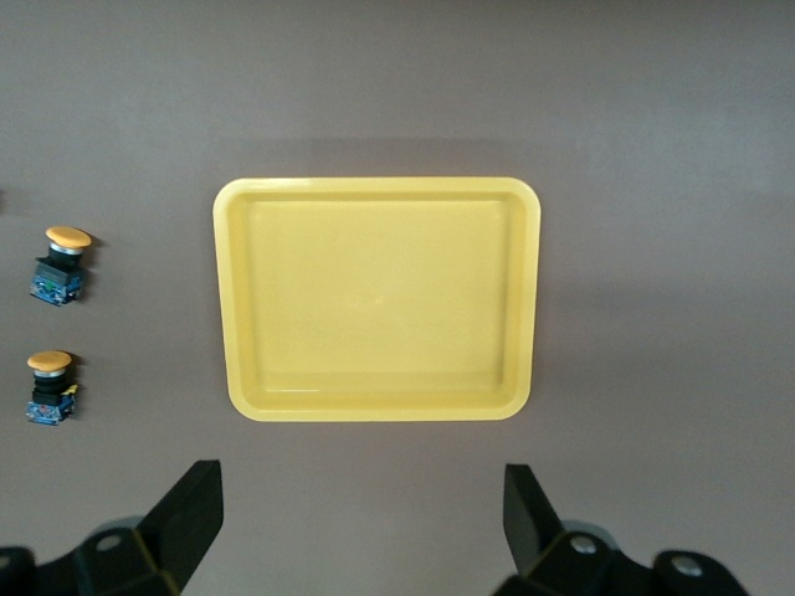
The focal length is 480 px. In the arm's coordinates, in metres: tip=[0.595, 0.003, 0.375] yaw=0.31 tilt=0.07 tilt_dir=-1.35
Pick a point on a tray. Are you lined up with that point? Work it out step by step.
Tray: pixel (379, 294)
Where the gripper would land: (389, 290)
Error right in the image: about -0.011 m
Error up in the image: about -0.005 m
Image right, in the arm's axes = (cos(yaw), sin(yaw)) = (cos(0.31), sin(0.31)) = (0.952, 0.305)
Image up, in the arm's axes = (-sin(yaw), cos(yaw)) = (-0.305, 0.952)
Move = error right * image right + error up * image up = -0.011 * (0.952, 0.305) + (-0.005) * (-0.305, 0.952) = (-0.009, -0.008) m
New position = tip + move = (0.595, 0.003) + (-0.009, -0.008) = (0.586, -0.005) m
Length of the move = sqrt((-0.009)^2 + (-0.008)^2) = 0.012 m
Lined up (within 0.02 m)? 0.012 < 0.02, so yes
